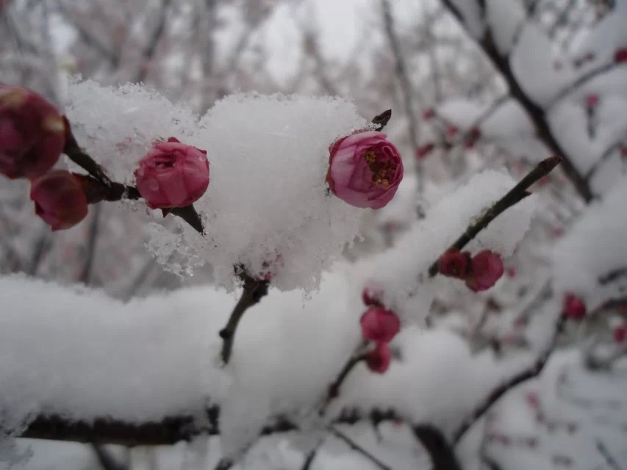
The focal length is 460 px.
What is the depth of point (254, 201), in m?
0.07
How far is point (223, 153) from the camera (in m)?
0.07
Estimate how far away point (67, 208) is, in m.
0.06
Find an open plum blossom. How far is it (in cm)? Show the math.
Pixel: (364, 170)
Edge pixels: (349, 135), (381, 206)
Size in the image = sqrt((381 - 349)**2 + (206 - 135)**2) = 78 px
Real size ~ 1.1 cm
Distance from the camera = focal length * real size / size in the image = 460 * 1.1 / 78 = 6.5 cm
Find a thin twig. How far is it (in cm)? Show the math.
Pixel: (502, 205)
Edge pixels: (428, 272), (558, 157)
Size in the image = sqrt((558 - 428)**2 + (272 - 157)**2) = 174 px
Real size ~ 2.8 cm
Distance from the camera = focal length * real size / size in the image = 460 * 2.8 / 174 = 7.4 cm
